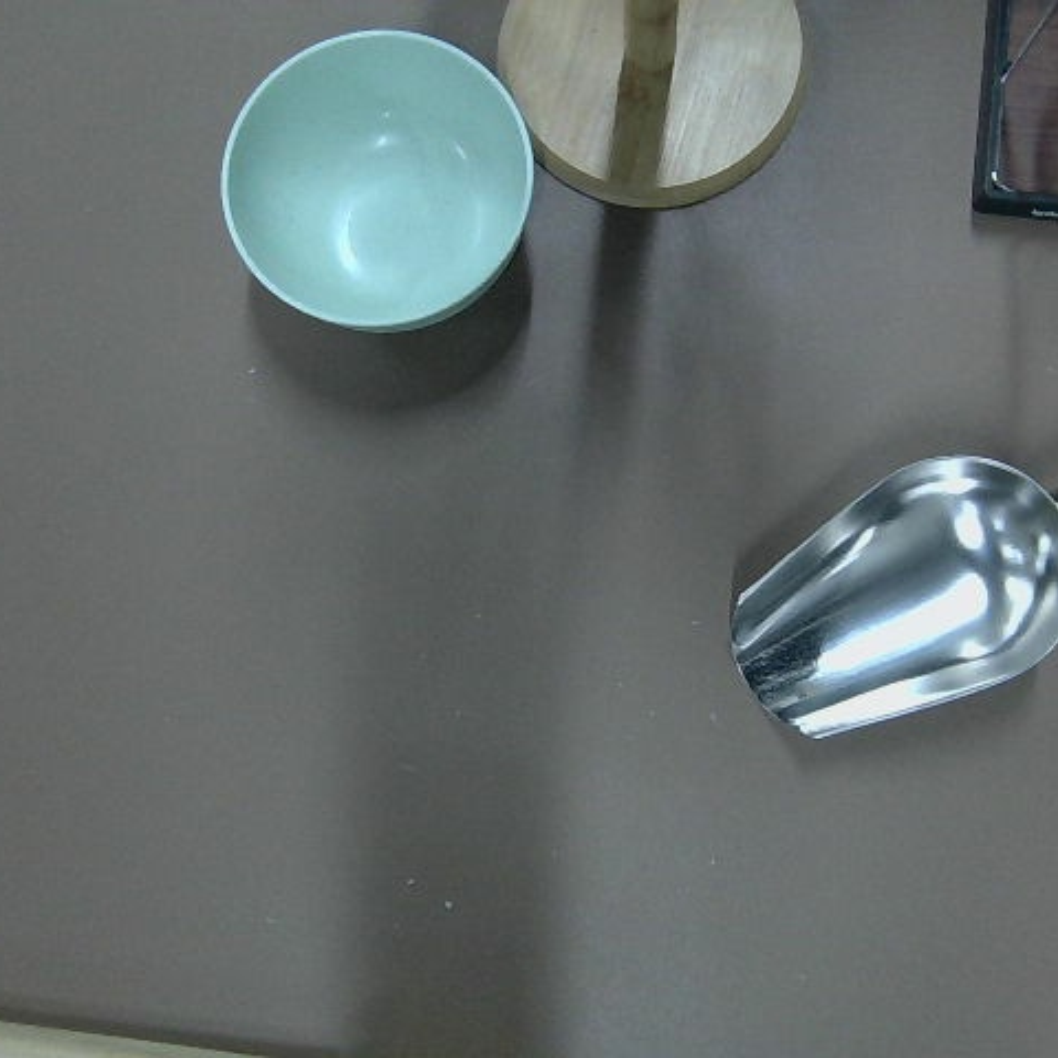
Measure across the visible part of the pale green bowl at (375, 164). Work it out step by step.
Physical span ~ 13.4 cm
Edges: (223, 180), (532, 180)
Span in the image = 532 - 223 = 309 px
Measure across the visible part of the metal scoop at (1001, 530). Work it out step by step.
Physical span ~ 8.6 cm
Edges: (972, 457), (1049, 650)
Span in the image = sqrt((1049 - 972)**2 + (650 - 457)**2) = 208 px
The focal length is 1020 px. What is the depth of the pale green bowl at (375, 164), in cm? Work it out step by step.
Depth = focal length * physical span / span in the image = 1020 * 13.4 / 309 = 44.2 cm
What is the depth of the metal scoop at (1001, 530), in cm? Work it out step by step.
Depth = focal length * physical span / span in the image = 1020 * 8.6 / 208 = 42.2 cm
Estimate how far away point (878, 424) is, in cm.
47.4
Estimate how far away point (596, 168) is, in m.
0.484
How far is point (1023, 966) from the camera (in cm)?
44.0
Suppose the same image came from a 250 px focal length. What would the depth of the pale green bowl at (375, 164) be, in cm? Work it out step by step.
Depth = focal length * physical span / span in the image = 250 * 13.4 / 309 = 10.8 cm
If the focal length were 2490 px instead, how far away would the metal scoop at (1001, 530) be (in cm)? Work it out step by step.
Depth = focal length * physical span / span in the image = 2490 * 8.6 / 208 = 103.0 cm
